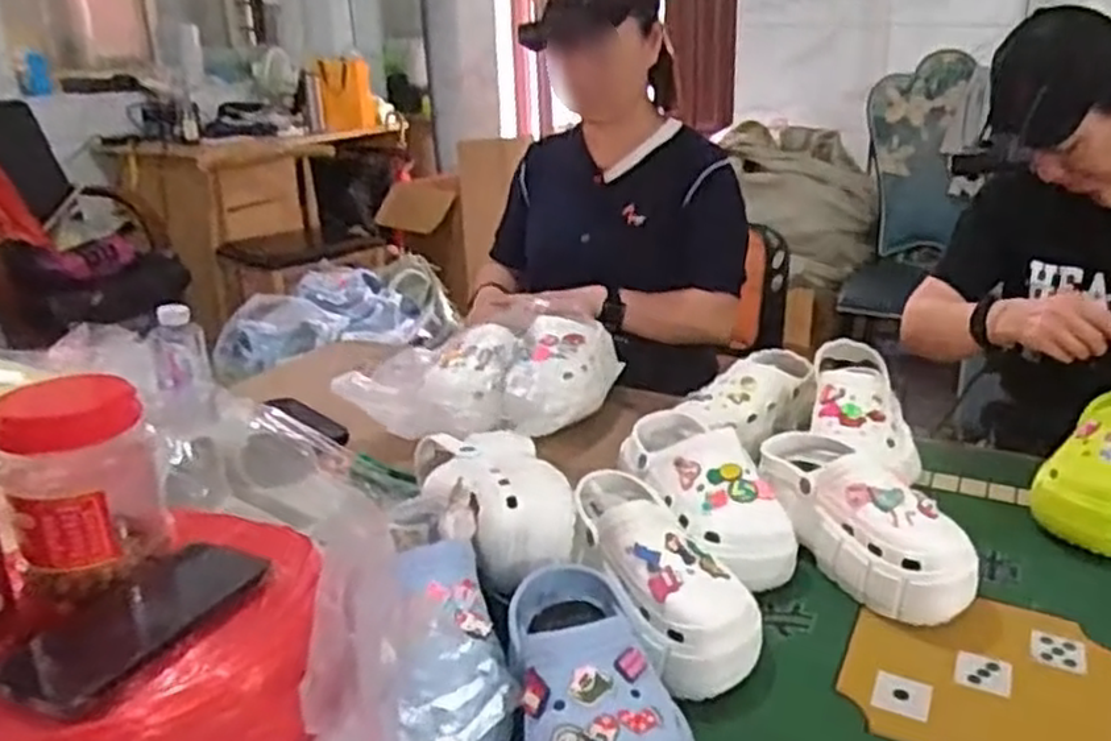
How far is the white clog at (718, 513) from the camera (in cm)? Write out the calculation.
Edges: (639, 418), (794, 573)
Real size ≈ 22.3 cm
Size in the image = √((794 - 639)² + (573 - 418)²) = 219 px
Focal length ≈ 900 px
Depth = focal length · real size / size in the image = 900 · 22.3 / 219 = 91.6 cm
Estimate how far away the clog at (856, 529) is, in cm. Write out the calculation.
Edges: (760, 445), (973, 601)
Real size ≈ 25.0 cm
Size in the image = √((973 - 760)² + (601 - 445)²) = 264 px
Depth = focal length · real size / size in the image = 900 · 25.0 / 264 = 85.2 cm
